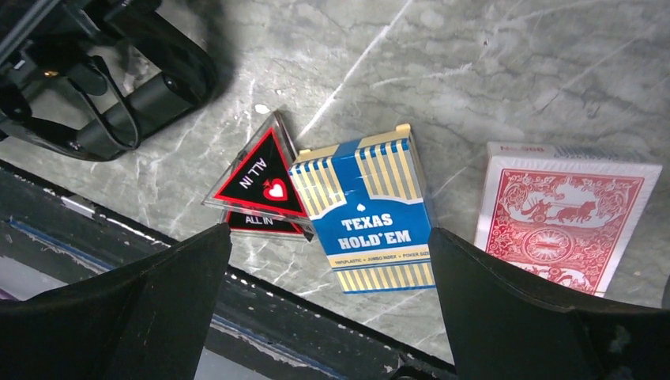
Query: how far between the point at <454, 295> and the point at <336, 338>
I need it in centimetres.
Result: 18.6
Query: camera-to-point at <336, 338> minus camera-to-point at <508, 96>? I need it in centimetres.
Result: 12.0
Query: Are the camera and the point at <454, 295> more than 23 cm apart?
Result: nope
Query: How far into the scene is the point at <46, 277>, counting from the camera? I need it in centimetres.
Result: 34.8
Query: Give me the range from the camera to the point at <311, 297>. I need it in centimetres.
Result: 25.9
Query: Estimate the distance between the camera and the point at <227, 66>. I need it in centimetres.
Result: 18.4
